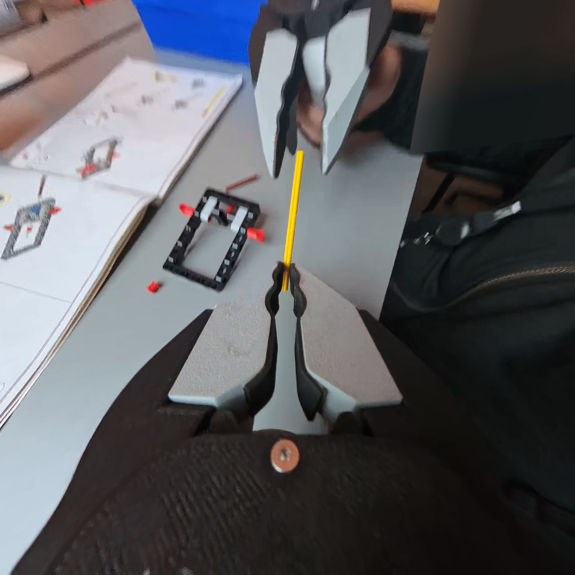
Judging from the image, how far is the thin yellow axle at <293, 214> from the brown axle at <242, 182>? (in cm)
My estimate is 14.6 cm.
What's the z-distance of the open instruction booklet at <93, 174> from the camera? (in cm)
That's 26.7 cm.
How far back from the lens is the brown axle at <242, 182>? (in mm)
Maybe 266 mm.
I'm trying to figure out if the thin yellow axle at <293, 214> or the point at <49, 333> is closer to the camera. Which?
I'd say the thin yellow axle at <293, 214>.
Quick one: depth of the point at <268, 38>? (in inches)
It's roughly 6.7 in from the lens.
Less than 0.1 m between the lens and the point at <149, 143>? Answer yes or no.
No
